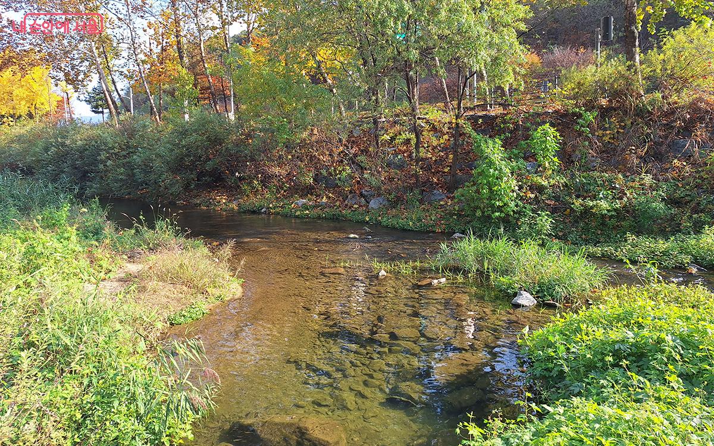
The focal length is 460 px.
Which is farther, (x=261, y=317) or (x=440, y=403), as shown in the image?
(x=261, y=317)

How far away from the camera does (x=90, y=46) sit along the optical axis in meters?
26.2

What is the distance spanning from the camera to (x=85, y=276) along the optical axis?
6.16 meters

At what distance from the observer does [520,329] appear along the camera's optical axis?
6363 millimetres

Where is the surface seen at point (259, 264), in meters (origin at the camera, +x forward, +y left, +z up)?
(10.11, 2.15, -0.92)

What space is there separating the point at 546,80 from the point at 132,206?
19.1 meters

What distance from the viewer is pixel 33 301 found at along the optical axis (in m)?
4.46

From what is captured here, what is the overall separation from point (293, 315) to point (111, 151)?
21747mm

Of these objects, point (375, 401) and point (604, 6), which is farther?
point (604, 6)

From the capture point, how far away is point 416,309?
7250mm

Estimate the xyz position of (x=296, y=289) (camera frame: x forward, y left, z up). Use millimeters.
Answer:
(8398, 1113, -1211)

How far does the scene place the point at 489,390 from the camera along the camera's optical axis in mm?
4891

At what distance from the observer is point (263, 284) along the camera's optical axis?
8703 millimetres

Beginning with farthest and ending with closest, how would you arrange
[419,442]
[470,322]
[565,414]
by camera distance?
[470,322] → [419,442] → [565,414]

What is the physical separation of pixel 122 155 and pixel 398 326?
22.8 m

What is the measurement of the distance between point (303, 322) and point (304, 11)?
11355 mm

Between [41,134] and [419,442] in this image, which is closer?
[419,442]

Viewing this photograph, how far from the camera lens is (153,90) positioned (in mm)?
35156

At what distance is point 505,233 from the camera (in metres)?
11.3

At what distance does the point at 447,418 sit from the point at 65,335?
11.8 ft

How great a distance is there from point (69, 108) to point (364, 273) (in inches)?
2300

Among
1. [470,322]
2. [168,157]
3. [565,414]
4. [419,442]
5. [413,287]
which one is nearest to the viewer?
[565,414]

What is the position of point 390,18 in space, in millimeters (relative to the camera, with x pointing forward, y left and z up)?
(12344, -886, 5481)
